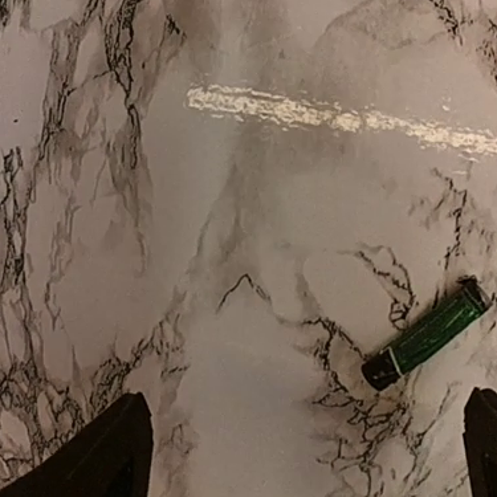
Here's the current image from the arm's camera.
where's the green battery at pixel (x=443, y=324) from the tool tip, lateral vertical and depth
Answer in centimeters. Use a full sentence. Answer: My fingers reach the green battery at pixel (x=443, y=324) once I move 3.9 centimetres right, 0.3 centimetres up and 2.9 centimetres forward.
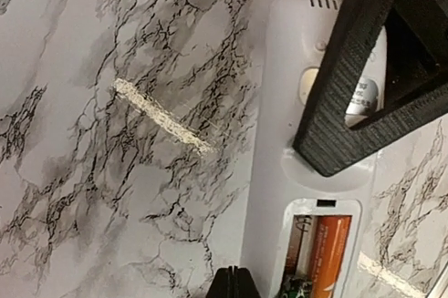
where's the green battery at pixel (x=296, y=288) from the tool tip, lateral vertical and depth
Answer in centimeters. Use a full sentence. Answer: My fingers reach the green battery at pixel (x=296, y=288) once I move 2.2 centimetres right, 0.4 centimetres down and 0.1 centimetres back.
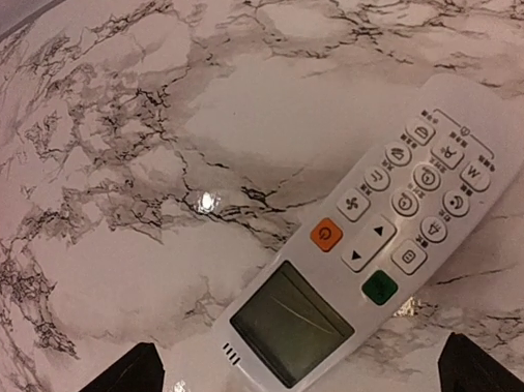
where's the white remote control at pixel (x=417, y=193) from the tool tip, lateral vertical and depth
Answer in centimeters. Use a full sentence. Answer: My fingers reach the white remote control at pixel (x=417, y=193) once I move 3.9 centimetres right, 3.4 centimetres up and 4.0 centimetres forward.
